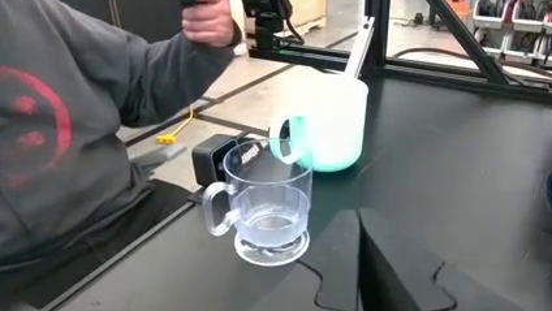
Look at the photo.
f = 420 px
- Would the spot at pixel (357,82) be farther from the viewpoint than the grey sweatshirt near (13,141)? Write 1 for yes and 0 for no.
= 0
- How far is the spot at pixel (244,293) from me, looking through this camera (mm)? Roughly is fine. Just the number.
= 333
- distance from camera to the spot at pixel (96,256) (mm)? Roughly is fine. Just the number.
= 713
